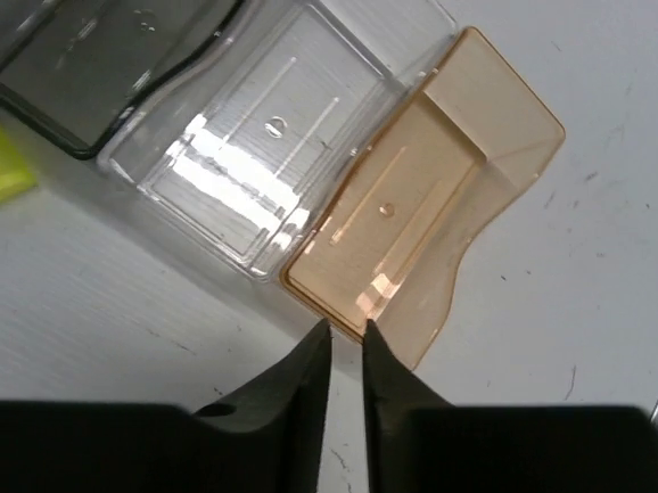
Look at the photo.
Q: Would you say the yellow highlighter is less than 300 millimetres from the gripper's fingertips? (Y/N)
A: Y
